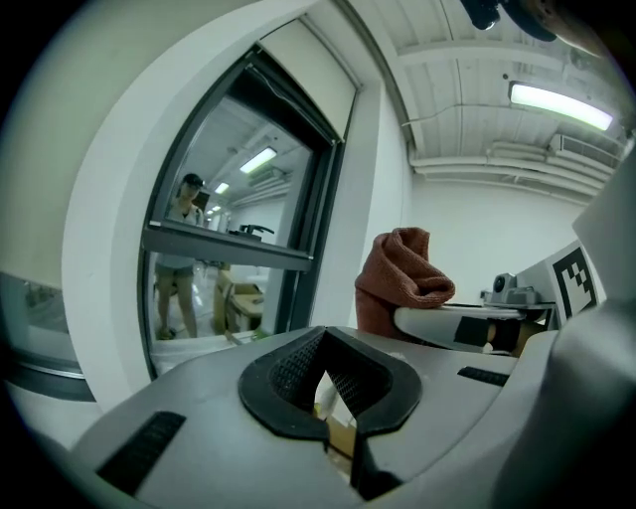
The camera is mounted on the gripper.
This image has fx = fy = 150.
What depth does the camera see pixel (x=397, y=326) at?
0.112 meters
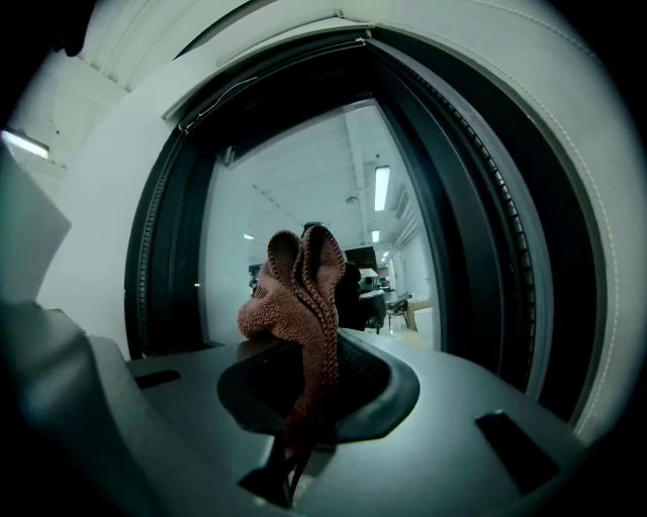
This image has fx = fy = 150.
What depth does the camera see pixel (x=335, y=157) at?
1.810 meters
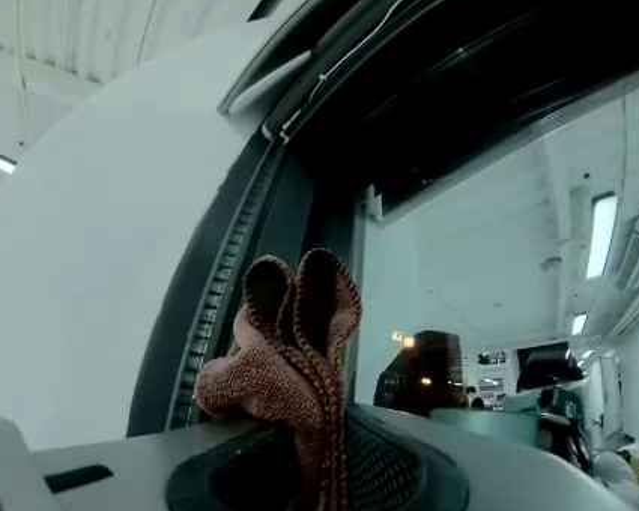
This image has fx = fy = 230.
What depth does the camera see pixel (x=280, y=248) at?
0.269 meters
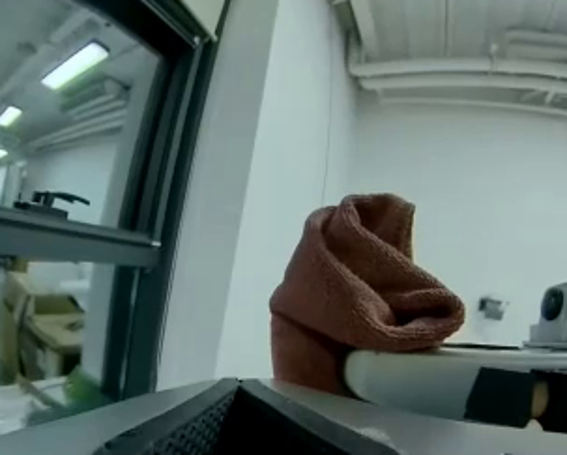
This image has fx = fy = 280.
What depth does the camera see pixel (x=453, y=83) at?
1.821 meters
